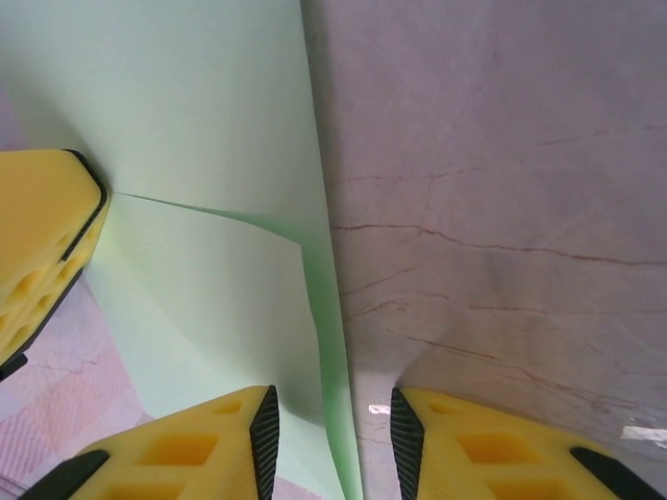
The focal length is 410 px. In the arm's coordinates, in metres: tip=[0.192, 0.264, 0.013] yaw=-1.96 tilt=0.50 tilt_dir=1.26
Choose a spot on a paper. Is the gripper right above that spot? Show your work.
Paper: at (183, 98)
Going straight down, the gripper lands at: (346, 388)
Offset right in the image ≈ -0.036 m
Offset up in the image ≈ 0.063 m
Image right, in the arm's axes = (cos(yaw), sin(yaw)) = (cos(-1.96), sin(-1.96)) = (-0.379, -0.925)
Image up, in the arm's axes = (-sin(yaw), cos(yaw)) = (0.925, -0.379)
Move = offset right × image right + offset up × image up = -0.036 × (-0.379, -0.925) + 0.063 × (0.925, -0.379) = (0.072, 0.009) m
Target = tip + move = (0.192, 0.264) + (0.072, 0.009) = (0.264, 0.273) m
Length of the move = √(0.072² + 0.009²) = 0.073 m
Lined up (within 0.02 m)? 0.073 ≥ 0.02, so no
